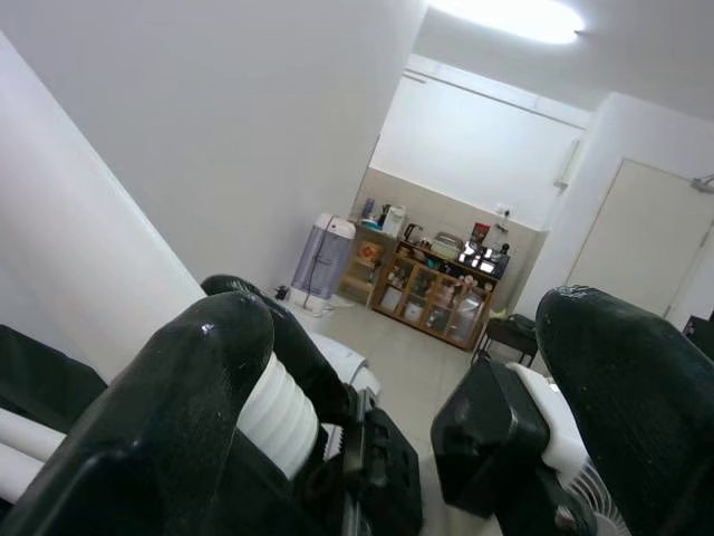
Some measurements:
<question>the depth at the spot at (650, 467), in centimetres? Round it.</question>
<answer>The depth is 7 centimetres.</answer>
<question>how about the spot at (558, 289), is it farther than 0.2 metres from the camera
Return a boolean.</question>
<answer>false</answer>
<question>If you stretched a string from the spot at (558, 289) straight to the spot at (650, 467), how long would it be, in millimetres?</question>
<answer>~41 millimetres</answer>
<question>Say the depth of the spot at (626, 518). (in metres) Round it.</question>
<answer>Looks like 0.07 metres.</answer>
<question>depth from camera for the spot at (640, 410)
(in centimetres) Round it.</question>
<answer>Estimated at 7 centimetres.</answer>
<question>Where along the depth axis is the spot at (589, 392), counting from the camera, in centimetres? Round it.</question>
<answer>8 centimetres.</answer>
